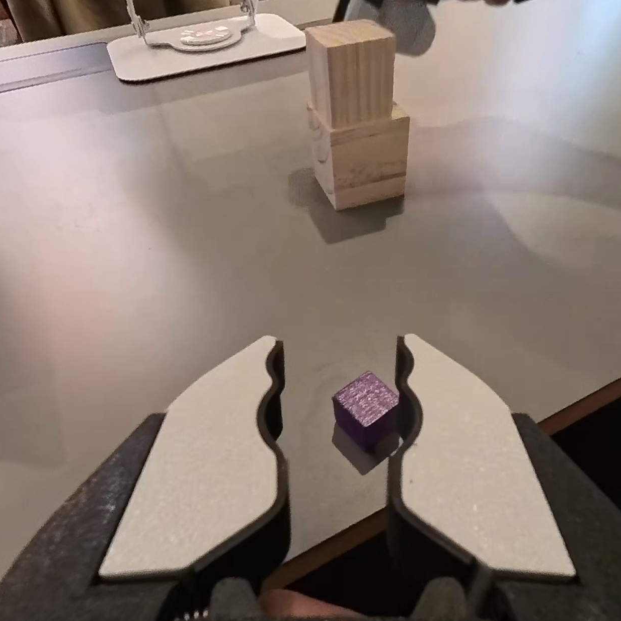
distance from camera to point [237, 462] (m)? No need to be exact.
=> It's 0.08 m away.
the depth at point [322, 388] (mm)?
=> Its depth is about 184 mm.
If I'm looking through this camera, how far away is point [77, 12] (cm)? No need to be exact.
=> Depth: 139 cm.
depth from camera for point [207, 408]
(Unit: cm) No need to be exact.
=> Maybe 9 cm.
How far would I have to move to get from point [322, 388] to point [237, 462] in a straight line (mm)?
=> Approximately 109 mm.
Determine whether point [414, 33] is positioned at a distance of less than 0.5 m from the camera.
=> yes
